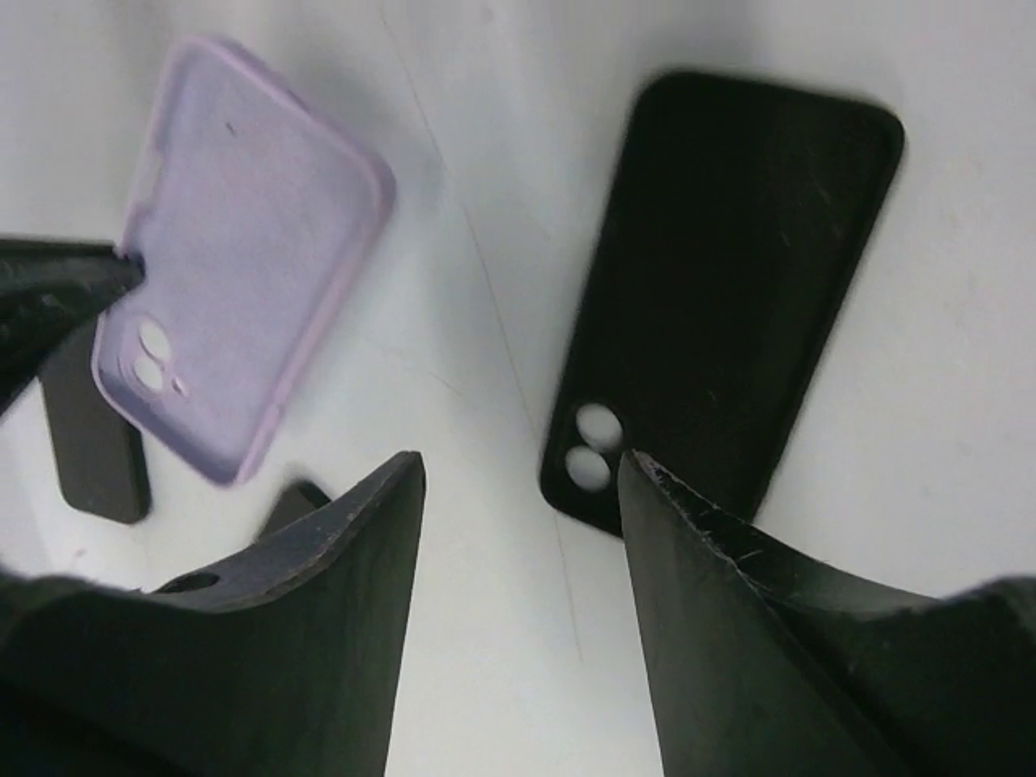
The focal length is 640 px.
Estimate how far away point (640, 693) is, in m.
0.253
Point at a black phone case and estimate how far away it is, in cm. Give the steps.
Location: (750, 186)
Edge pixels: (588, 278), (824, 341)
Size in the image = √((824 − 588)² + (341 − 278)²) = 244 px
True size ≈ 7.6 cm
Depth = focal length × true size ÷ size in the image = 640 × 7.6 ÷ 244 = 19.9 cm
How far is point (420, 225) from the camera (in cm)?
24.6
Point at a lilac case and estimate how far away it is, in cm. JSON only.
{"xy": [261, 209], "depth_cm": 20.3}
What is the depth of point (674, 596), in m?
0.094
